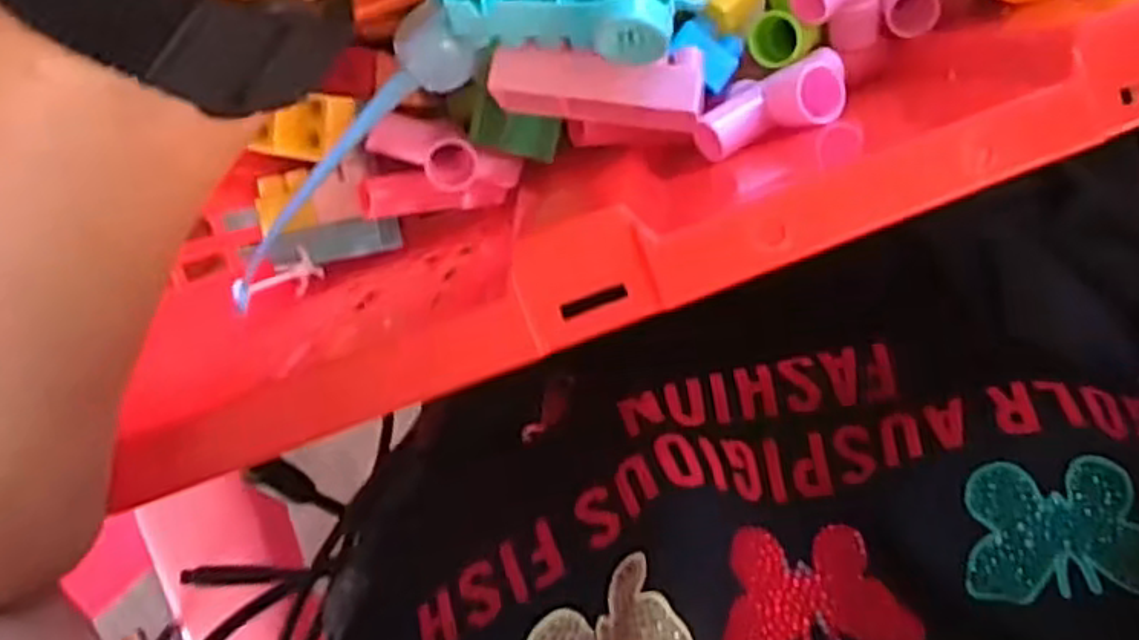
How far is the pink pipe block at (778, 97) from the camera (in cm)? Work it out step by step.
Edges: (694, 143), (845, 69)
Physical size ≈ 5.6 cm
Size in the image = √((845 − 694)² + (143 − 69)²) = 168 px
Focal length ≈ 940 px
Depth = focal length × physical size ÷ size in the image = 940 × 5.6 ÷ 168 = 31.3 cm
